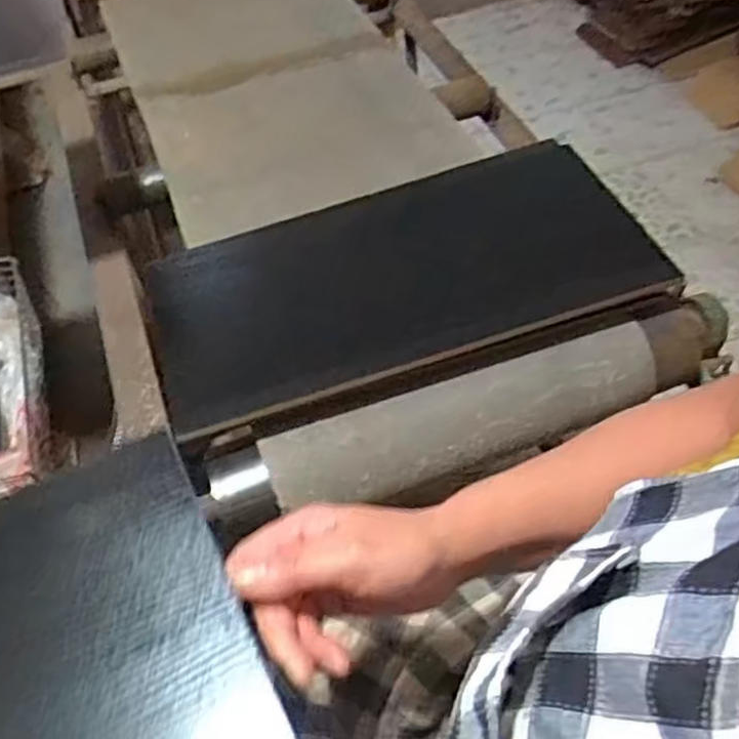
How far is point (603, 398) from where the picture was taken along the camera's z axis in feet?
2.545

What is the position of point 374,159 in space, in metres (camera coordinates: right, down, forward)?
(0.006, -0.266, 0.974)

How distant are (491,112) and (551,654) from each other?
0.972m

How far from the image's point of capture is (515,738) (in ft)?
0.998

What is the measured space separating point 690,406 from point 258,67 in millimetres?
1039

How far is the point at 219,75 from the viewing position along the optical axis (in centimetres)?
126.1

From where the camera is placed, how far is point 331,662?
0.377m

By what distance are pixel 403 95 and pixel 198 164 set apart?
324mm

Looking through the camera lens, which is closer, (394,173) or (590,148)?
(394,173)

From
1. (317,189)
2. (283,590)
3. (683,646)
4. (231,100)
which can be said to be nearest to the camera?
(683,646)

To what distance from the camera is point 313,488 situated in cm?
71.1

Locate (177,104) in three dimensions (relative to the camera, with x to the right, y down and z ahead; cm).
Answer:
(-28.1, -38.9, 112.1)

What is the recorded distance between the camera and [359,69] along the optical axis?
118.9 cm

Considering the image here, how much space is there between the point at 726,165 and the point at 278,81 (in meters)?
1.655

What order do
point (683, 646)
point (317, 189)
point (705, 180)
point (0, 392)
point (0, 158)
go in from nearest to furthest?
point (683, 646), point (0, 392), point (317, 189), point (0, 158), point (705, 180)

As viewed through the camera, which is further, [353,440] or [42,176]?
[42,176]

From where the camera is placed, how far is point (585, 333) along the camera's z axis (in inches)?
30.91

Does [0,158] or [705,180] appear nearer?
[0,158]

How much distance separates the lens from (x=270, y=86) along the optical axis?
1163mm

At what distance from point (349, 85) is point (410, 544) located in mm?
915

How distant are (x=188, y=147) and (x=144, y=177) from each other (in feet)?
0.288

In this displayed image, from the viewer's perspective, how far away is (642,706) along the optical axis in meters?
0.268

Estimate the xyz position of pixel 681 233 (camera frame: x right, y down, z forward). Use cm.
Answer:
(85.9, -37.6, 213.0)
